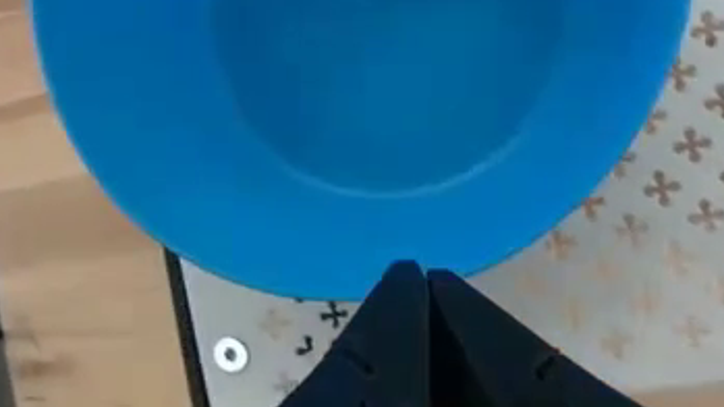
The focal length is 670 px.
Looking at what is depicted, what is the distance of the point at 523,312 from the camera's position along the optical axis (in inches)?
6.21

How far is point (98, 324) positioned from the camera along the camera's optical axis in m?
0.340

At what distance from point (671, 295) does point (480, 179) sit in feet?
0.164

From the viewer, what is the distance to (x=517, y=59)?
0.489 feet

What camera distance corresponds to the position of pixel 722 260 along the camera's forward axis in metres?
0.146

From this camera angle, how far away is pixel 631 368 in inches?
6.01

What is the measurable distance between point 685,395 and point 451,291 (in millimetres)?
87

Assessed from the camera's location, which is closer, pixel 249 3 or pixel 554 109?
pixel 554 109

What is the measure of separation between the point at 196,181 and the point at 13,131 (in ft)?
0.822

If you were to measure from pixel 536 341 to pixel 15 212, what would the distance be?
339 millimetres

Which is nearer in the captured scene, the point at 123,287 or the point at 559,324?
the point at 559,324

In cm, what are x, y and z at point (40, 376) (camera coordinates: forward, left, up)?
(35.4, 16.8, -9.0)

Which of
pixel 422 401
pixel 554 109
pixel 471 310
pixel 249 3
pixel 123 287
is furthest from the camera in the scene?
pixel 123 287

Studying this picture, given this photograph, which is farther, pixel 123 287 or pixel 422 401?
pixel 123 287

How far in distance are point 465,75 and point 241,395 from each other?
0.325 feet

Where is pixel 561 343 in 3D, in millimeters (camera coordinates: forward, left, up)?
(156, -46, -32)

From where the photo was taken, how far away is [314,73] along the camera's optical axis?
16.2 centimetres

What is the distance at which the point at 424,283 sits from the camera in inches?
3.85

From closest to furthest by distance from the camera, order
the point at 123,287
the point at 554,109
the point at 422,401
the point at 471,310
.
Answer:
the point at 422,401
the point at 471,310
the point at 554,109
the point at 123,287

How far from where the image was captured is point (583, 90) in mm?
134

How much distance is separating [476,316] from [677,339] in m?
0.087

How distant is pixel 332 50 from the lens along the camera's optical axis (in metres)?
0.161

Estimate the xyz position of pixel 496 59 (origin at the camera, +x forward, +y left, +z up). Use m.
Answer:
(0.150, -0.030, 0.033)
